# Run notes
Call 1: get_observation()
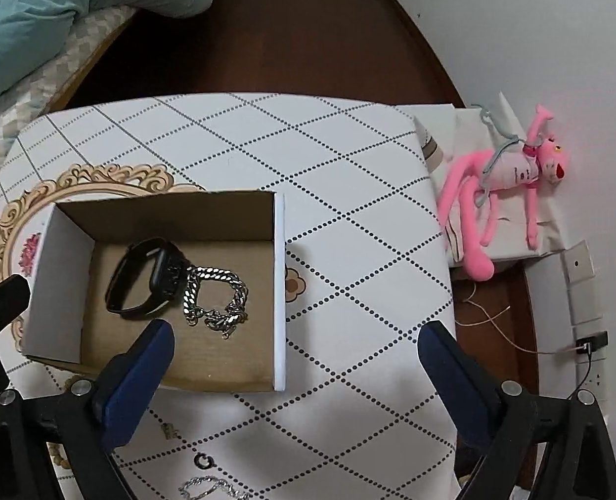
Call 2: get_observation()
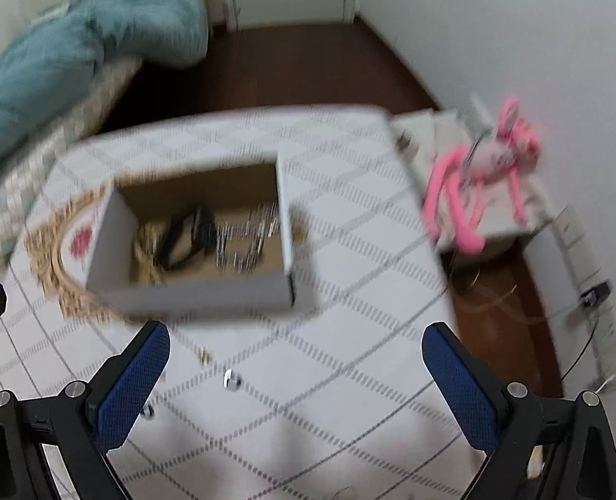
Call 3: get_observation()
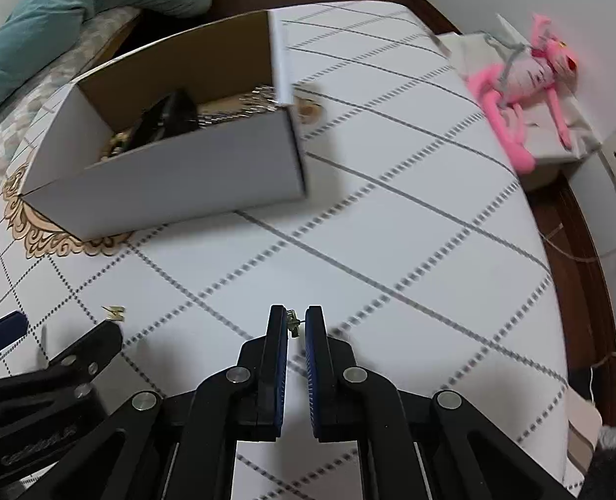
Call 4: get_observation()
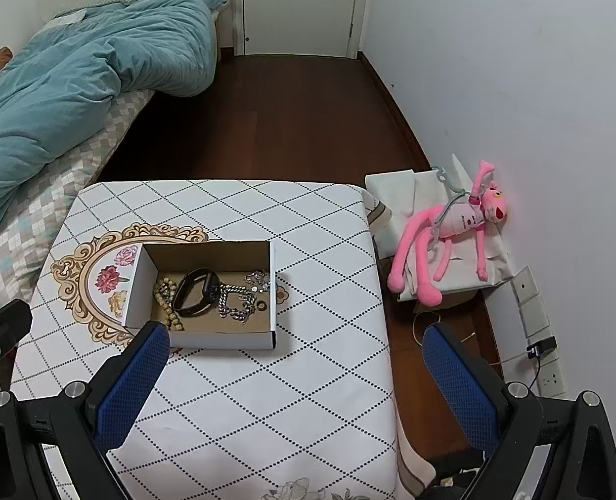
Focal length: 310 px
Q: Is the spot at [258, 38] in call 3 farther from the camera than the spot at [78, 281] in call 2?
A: no
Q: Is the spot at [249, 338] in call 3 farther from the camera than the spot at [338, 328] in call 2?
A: no
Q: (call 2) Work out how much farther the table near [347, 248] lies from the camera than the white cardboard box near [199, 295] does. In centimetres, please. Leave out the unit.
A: 7.5
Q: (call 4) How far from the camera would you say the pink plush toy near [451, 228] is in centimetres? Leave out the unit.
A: 78.4
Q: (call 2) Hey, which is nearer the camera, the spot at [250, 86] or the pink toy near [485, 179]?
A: pink toy near [485, 179]
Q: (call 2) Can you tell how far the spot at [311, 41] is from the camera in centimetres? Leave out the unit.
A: 155.9
